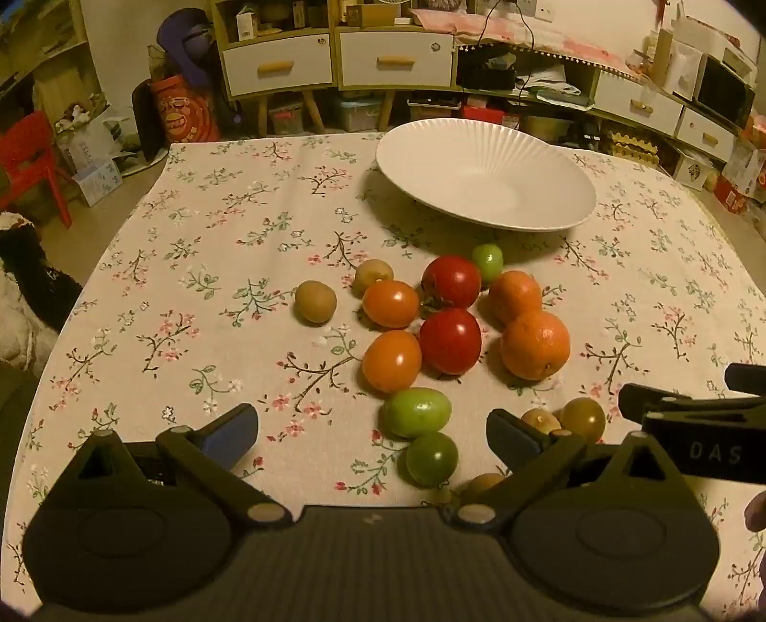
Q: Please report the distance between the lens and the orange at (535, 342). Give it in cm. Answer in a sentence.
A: Along the camera's viewing axis, the orange at (535, 342) is 18.4 centimeters out.
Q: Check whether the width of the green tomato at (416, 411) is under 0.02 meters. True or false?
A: False.
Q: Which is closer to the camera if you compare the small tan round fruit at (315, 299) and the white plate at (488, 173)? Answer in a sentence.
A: When the small tan round fruit at (315, 299) and the white plate at (488, 173) are compared by distance to the camera, the closer is the small tan round fruit.
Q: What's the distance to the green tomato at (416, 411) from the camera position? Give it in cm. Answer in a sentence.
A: The green tomato at (416, 411) has a depth from the camera of 17.5 centimeters.
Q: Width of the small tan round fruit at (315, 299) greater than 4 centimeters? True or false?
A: False.
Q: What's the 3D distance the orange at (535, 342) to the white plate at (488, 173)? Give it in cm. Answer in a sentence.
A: The direct distance between the orange at (535, 342) and the white plate at (488, 173) works out to 23.0 centimeters.
